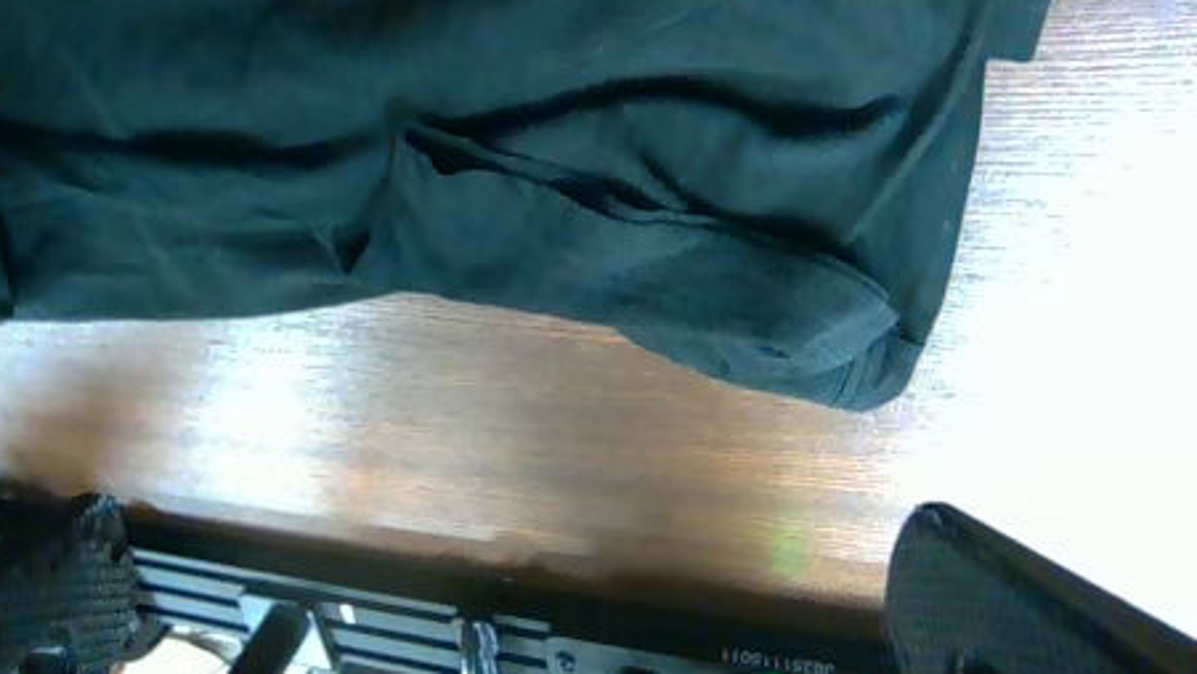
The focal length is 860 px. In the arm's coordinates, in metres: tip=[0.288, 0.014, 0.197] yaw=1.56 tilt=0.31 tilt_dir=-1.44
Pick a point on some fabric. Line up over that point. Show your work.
Fabric: at (537, 59)
Going straight down, the gripper lands at: (710, 62)
Error right in the picture ≈ -0.055 m
Error up in the picture ≈ -0.004 m
Picture right, in the arm's axes = (cos(yaw), sin(yaw)) = (cos(1.56), sin(1.56)) = (0.011, 1.000)
Picture up, in the arm's axes = (-sin(yaw), cos(yaw)) = (-1.000, 0.011)
Move = error right × picture right + error up × picture up = -0.055 × (0.011, 1.000) + (-0.004) × (-1.000, 0.011) = (0.003, -0.055) m
New position = tip + move = (0.288, 0.014) + (0.003, -0.055) = (0.291, -0.041) m
Distance to move = √(0.003² + (-0.055)²) = 0.055 m
Lined up already (within 0.02 m)? 0.055 ≥ 0.02, so no
